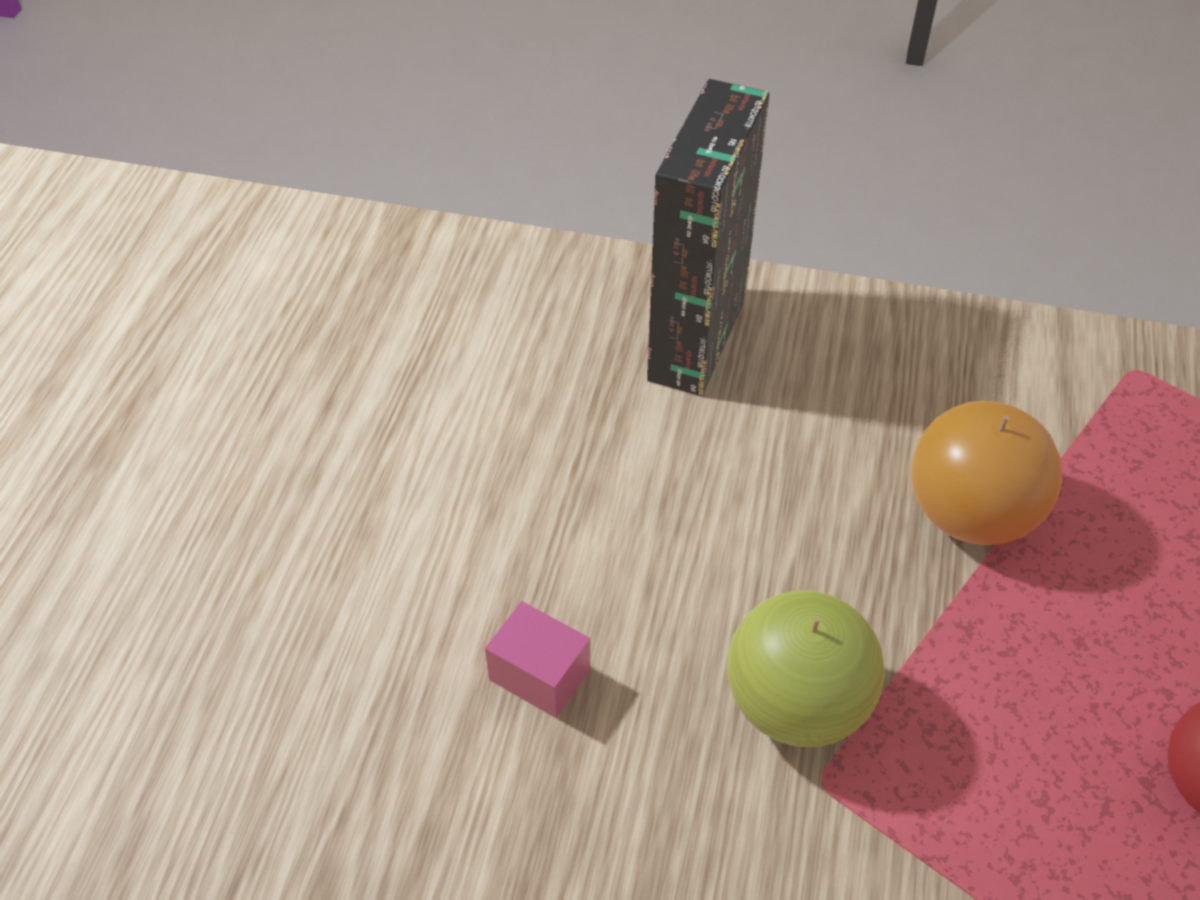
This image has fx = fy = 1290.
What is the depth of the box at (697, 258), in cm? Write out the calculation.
Physical span: about 18.5 cm
Opposite edges: (681, 390), (719, 81)
Apparent span = sqrt((719 - 681)^2 + (390 - 81)^2) = 311 px
Depth = focal length * physical span / apparent span = 1290 * 18.5 / 311 = 76.7 cm
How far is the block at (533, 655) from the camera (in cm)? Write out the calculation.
Physical span: about 5.0 cm
Opposite edges: (496, 634), (580, 682)
Apparent span = sqrt((580 - 496)^2 + (682 - 634)^2) = 97 px
Depth = focal length * physical span / apparent span = 1290 * 5.0 / 97 = 66.5 cm
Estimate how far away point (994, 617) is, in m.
0.698
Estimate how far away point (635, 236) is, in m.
2.226
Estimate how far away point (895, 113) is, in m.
2.443
